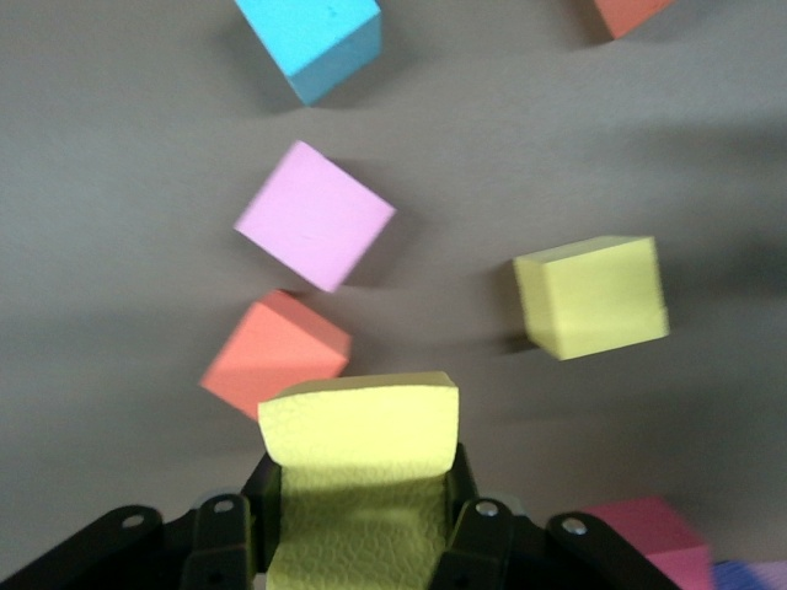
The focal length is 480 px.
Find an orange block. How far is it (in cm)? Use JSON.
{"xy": [283, 344], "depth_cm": 26.8}
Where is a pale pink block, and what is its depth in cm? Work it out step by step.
Position in the image: (312, 215)
Edges: (266, 182), (363, 254)
Size in pixels = √((363 - 266)² + (254 - 182)²) = 121 px
Actual size ≈ 6.5 cm
Distance = focal length · actual size / size in pixels = 480 · 6.5 / 121 = 25.8 cm
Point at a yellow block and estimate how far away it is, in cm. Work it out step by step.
Position in the image: (362, 445)
Edges: (282, 487), (443, 479)
Size in pixels = √((443 - 282)² + (487 - 479)²) = 161 px
Actual size ≈ 4.7 cm
Distance = focal length · actual size / size in pixels = 480 · 4.7 / 161 = 14.0 cm
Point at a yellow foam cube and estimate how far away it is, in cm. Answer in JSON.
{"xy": [592, 294], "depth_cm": 27.3}
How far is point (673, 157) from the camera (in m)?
0.322
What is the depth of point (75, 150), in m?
0.306
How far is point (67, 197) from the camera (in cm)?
31.0
